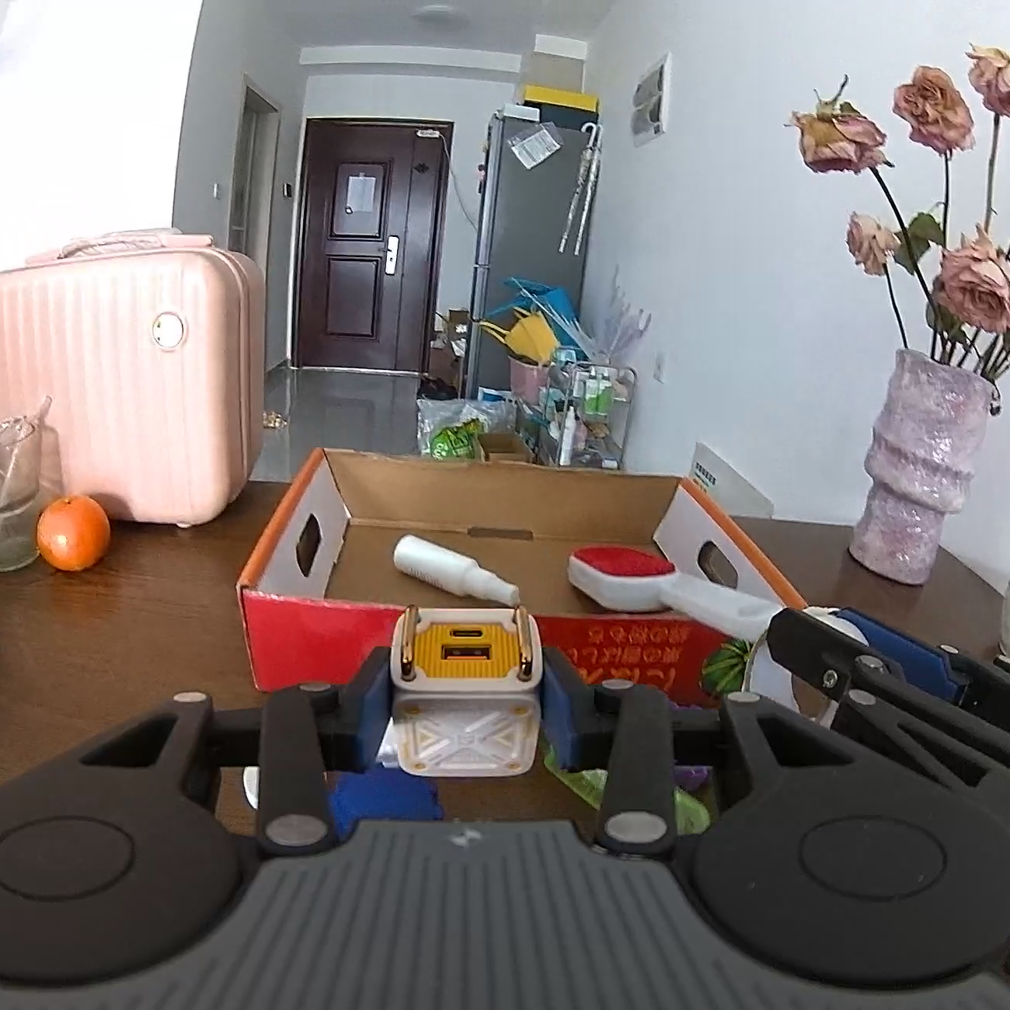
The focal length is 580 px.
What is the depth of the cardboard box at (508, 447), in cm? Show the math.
Real size ≈ 22.2 cm
Opposite edges: (476, 447), (528, 447)
Size in pixels = 528 - 476 = 52 px
Distance = focal length × real size / size in pixels = 580 × 22.2 / 52 = 247.6 cm
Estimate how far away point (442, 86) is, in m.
3.582
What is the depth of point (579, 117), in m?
2.462
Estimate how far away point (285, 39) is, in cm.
281.6
